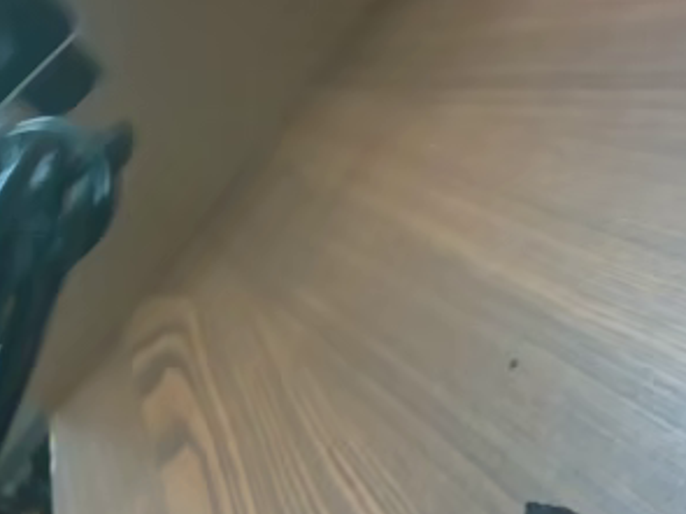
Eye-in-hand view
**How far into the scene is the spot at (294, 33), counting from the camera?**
About 858mm.

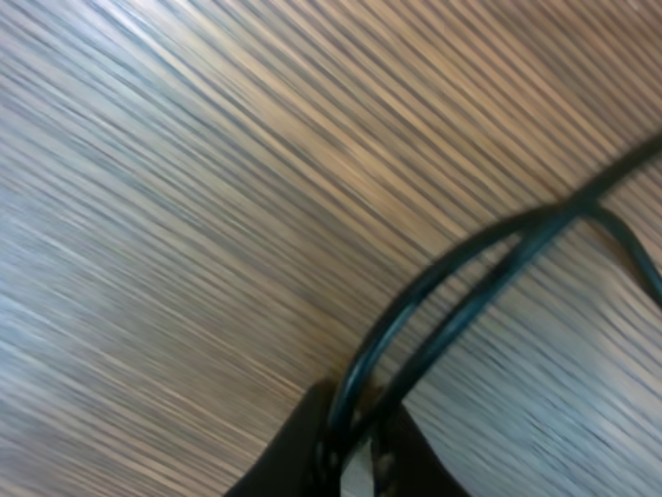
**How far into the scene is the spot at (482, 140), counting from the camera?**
About 90mm.

